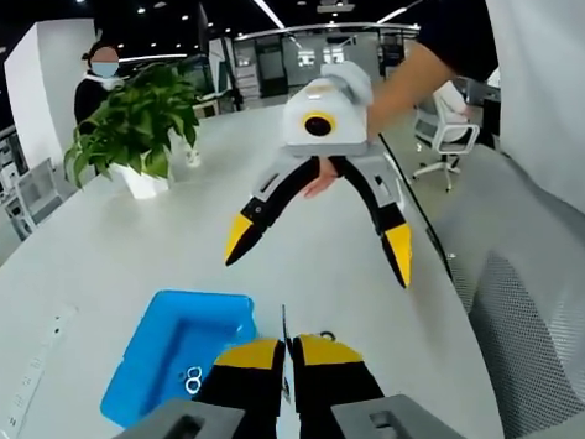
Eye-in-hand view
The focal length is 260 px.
Depth of the spot at pixel (376, 287) from the viewer?

About 30.9 centimetres

Please report the distance between the lens and the spot at pixel (193, 179).

About 69.0 centimetres

What's the distance from my viewpoint to the spot at pixel (349, 166)?

About 24.2 centimetres

What's the distance from my viewpoint to the spot at pixel (145, 19)?

About 288.8 centimetres

